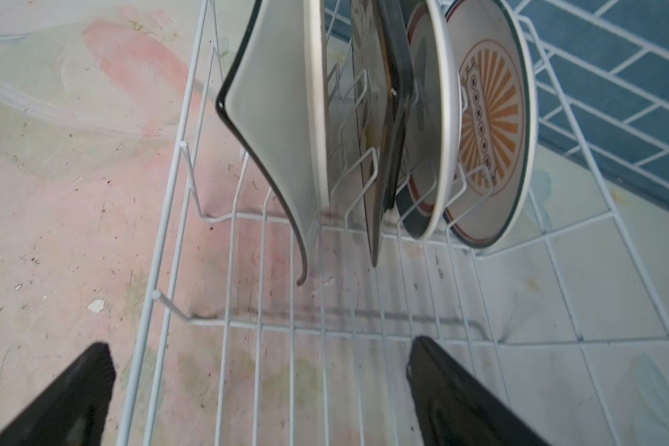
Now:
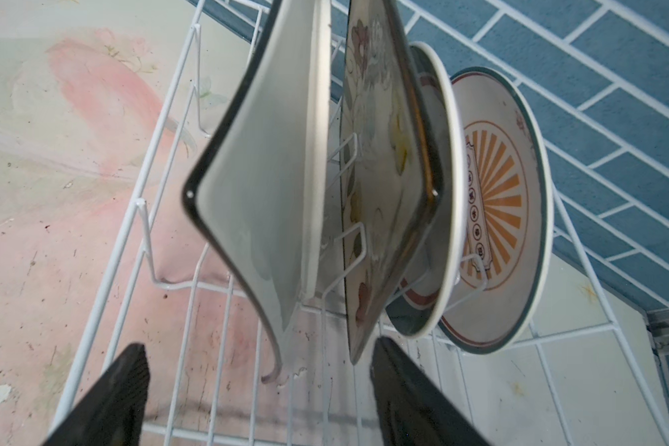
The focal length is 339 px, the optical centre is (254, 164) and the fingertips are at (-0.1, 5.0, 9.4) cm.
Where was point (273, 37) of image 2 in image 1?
out of view
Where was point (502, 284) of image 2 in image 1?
[505, 187]
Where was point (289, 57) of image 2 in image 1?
[285, 2]
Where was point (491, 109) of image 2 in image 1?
[490, 27]
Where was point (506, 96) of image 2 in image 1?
[499, 11]
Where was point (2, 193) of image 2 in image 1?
[69, 158]
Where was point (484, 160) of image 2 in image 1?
[487, 77]
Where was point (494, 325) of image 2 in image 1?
[495, 221]
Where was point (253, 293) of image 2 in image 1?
[279, 192]
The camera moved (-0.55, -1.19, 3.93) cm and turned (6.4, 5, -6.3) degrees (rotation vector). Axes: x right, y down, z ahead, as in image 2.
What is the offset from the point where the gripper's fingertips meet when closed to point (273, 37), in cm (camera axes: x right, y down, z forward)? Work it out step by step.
Match in image 1: out of view, so can't triangulate
Depth by eye ≈ 8.5 cm
Right of the camera ≈ 0.5 cm
Down from the camera ≈ -3.0 cm
From the fingertips = (right, down, depth) − fingertips = (0.5, -3.0, 8.5) − (-0.1, 5.0, 9.4) = (0.6, -8.0, -0.9) cm
Is that point where the fingertips would close? no
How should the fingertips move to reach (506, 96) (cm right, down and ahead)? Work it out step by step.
Match in image 1: (499, 11)
Lens distortion: small
Without the rotation = (499, 11) rotated by (-6.4, -5, 6.3) degrees = (460, 85)
Disparity in x = 460 − 506 = -46 px
Pixels from centre = 460 − 254 = 206 px
Depth = (focal length × move right − pixels from centre × move ahead) ÷ disparity = (339 × (-0.55) − 206 × 3.93) ÷ (-46) = (-186.45 − 809.58) ÷ (-46) = -996.03 ÷ (-46) = 21.7 cm
Right of the camera ≈ 16.1 cm
Down from the camera ≈ -4.1 cm
From the fingertips = (right, down, depth) − fingertips = (16.1, -4.1, 21.7) − (-0.1, 5.0, 9.4) = (16.2, -9.1, 12.3) cm
Is that point where the fingertips would close? no
